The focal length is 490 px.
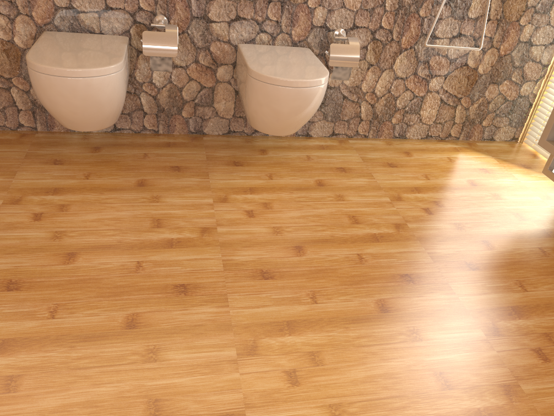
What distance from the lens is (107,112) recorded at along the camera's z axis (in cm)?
206

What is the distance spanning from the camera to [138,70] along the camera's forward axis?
238 centimetres

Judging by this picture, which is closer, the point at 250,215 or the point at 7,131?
the point at 250,215

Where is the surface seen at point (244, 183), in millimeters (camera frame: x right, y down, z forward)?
(-153, -116, 2283)

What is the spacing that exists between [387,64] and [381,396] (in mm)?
1815

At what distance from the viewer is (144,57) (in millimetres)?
2351

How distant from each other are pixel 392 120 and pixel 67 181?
5.78ft

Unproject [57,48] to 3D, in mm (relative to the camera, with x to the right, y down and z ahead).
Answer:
(-908, -661, 2020)

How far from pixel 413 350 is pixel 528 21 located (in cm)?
204

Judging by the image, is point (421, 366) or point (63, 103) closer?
point (421, 366)

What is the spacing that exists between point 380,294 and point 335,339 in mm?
292

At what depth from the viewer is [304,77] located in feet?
6.78

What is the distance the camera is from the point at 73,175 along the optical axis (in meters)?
2.17

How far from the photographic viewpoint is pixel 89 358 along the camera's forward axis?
1.38 m

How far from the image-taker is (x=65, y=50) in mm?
2007

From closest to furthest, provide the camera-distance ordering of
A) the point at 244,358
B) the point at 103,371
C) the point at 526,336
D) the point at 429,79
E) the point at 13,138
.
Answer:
the point at 103,371 < the point at 244,358 < the point at 526,336 < the point at 13,138 < the point at 429,79

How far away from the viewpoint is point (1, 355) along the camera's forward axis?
53.2 inches

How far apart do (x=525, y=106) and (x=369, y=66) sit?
1064 mm

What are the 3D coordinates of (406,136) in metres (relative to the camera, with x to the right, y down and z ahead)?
(0.77, -0.42, 2.89)

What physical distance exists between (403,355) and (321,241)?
597mm

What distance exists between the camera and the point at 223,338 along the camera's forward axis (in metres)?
1.49

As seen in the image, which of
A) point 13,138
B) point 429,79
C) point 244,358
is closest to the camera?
point 244,358

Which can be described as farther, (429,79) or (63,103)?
(429,79)
